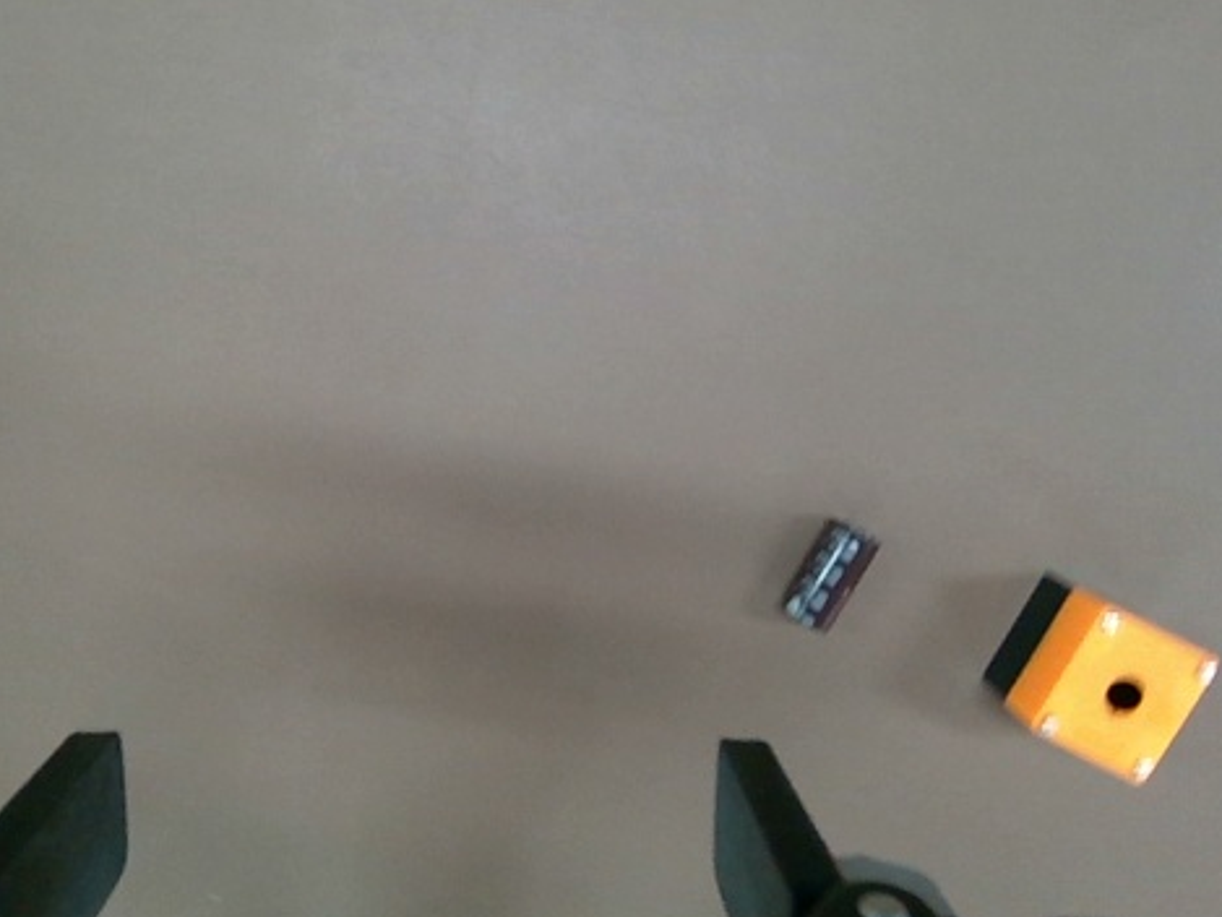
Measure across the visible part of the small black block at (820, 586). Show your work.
Real size ≈ 6.2 cm
Edges: (799, 621), (856, 528)
Size in pixels = √((856 - 799)² + (621 - 528)²) = 109 px
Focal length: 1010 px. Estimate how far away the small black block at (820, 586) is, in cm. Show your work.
Depth = focal length · real size / size in pixels = 1010 · 6.2 / 109 = 57.4 cm
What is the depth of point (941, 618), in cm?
59.6
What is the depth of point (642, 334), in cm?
58.0
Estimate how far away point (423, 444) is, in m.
0.594
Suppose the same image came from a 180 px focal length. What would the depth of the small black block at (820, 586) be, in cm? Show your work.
Depth = focal length · real size / size in pixels = 180 · 6.2 / 109 = 10.2 cm
